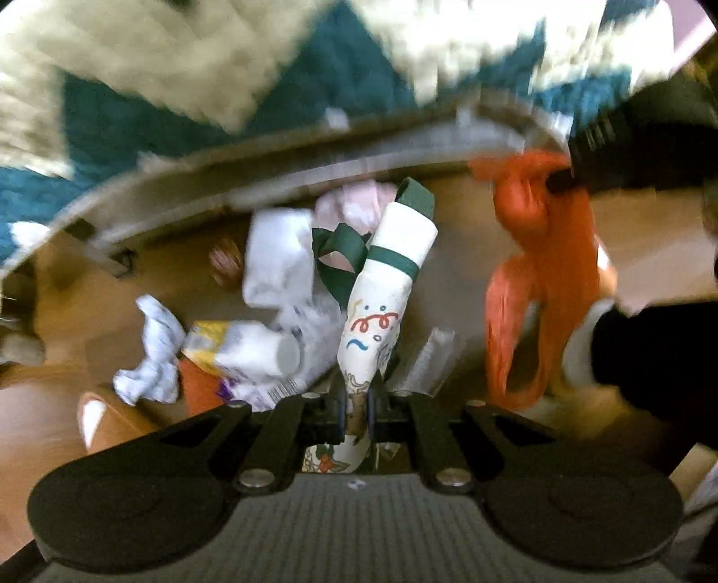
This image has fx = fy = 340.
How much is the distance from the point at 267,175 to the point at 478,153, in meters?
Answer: around 0.244 m
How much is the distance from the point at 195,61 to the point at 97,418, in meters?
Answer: around 0.422 m
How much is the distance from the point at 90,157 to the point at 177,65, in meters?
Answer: around 0.088 m
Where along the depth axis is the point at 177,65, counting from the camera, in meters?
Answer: around 0.109 m
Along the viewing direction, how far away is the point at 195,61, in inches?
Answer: around 4.4 in
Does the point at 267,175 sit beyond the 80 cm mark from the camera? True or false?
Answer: false
